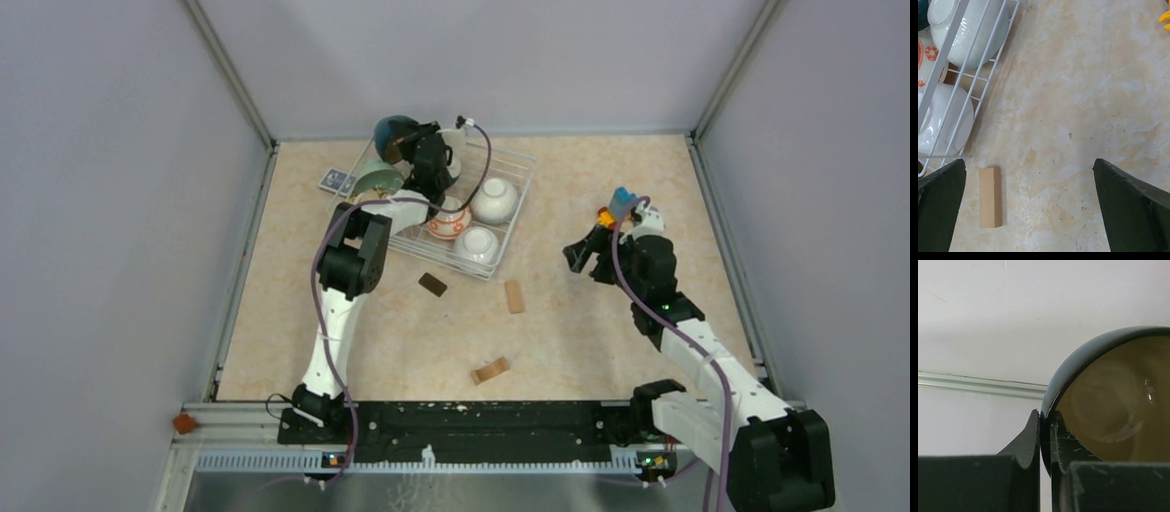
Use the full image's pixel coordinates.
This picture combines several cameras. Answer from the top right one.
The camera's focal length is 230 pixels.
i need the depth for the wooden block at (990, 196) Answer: The camera is 11.7 inches from the wooden block at (990, 196).
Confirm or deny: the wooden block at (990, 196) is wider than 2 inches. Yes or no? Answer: No.
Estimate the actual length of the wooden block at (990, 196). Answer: It's about 3.0 inches long.
